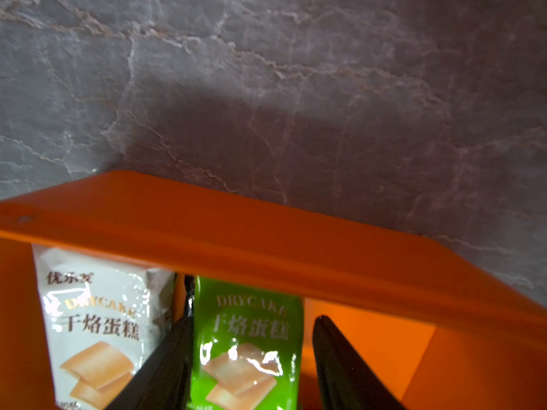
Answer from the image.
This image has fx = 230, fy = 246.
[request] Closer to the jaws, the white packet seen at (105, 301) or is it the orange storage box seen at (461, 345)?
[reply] white packet
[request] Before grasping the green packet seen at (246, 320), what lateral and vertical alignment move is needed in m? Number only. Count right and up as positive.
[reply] (-0.002, 0.012)
